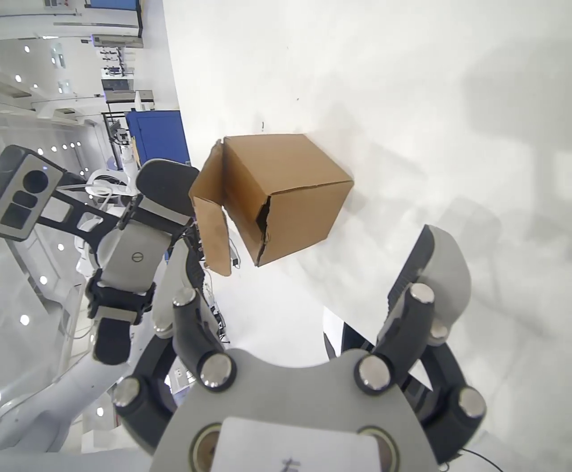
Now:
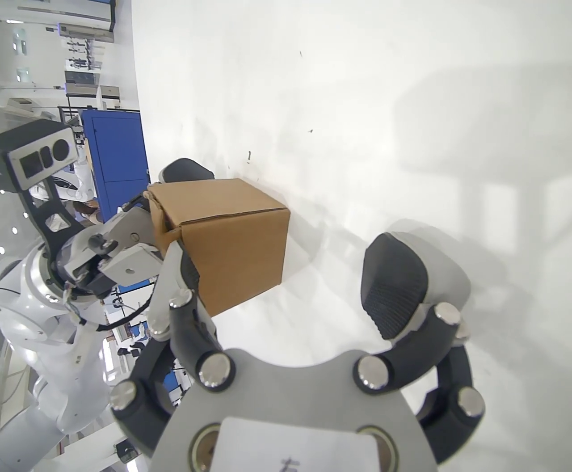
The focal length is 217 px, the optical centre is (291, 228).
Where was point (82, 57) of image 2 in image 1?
[115, 65]
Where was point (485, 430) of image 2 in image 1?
hidden
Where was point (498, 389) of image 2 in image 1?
[414, 246]
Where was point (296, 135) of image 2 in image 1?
[292, 106]
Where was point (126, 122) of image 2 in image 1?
[168, 120]
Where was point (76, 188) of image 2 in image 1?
[125, 184]
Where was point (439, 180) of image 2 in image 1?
[366, 119]
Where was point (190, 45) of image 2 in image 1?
[218, 50]
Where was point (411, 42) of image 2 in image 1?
[346, 38]
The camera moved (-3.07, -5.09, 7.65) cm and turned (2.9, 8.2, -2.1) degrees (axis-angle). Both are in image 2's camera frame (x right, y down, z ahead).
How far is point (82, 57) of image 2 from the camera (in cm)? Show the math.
Match in image 1: (115, 65)
Lens distortion: too large to triangulate
Depth by eye ≈ 374.0 cm
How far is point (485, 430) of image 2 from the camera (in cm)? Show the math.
Match in image 1: hidden, so can't triangulate
Depth by eye ≈ 10.0 cm
